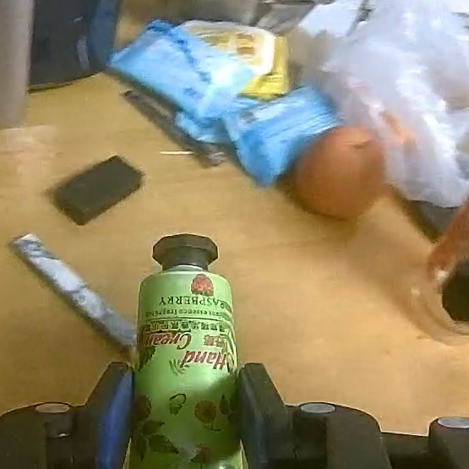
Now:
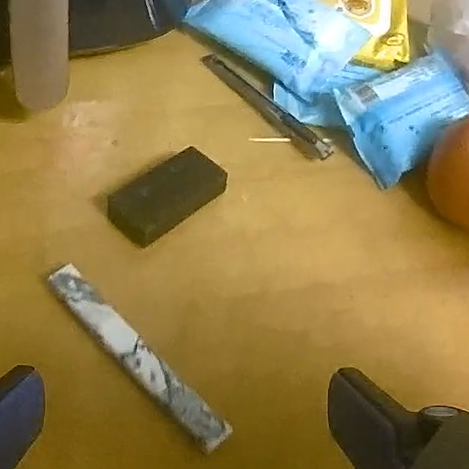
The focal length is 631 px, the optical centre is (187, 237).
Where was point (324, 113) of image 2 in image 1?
[216, 133]
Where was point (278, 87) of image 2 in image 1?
[181, 114]
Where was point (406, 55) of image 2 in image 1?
[284, 88]
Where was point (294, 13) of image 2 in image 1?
[195, 58]
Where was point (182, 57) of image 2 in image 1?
[107, 93]
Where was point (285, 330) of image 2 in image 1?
hidden
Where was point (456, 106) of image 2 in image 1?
[321, 124]
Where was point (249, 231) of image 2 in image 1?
[160, 216]
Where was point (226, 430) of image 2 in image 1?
hidden
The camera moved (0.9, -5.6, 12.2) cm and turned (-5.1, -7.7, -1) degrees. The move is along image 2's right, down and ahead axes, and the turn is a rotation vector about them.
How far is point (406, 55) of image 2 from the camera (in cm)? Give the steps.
Same point in image 1: (284, 88)
Lens distortion: too large to triangulate
Depth ≈ 45.0 cm
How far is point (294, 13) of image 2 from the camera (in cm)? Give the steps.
Same point in image 1: (195, 58)
Lens distortion: too large to triangulate
Depth ≈ 44.1 cm
